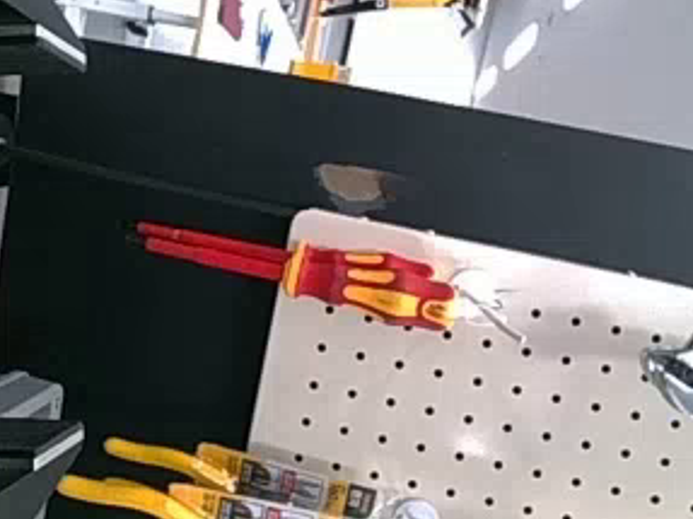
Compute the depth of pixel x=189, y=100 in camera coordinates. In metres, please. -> Estimated at 0.426 metres.
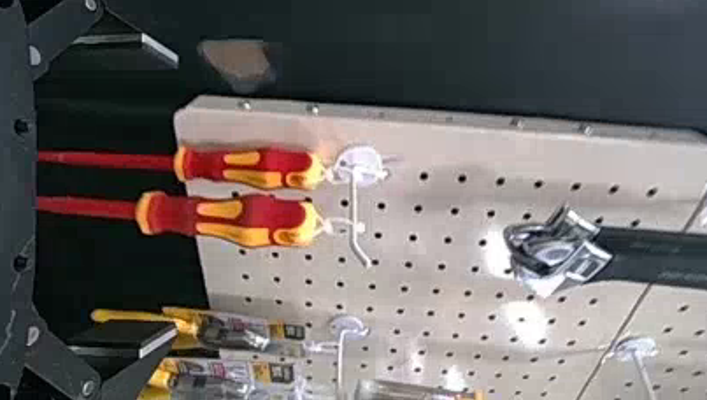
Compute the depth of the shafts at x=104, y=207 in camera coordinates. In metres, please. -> Estimated at 0.221 metres.
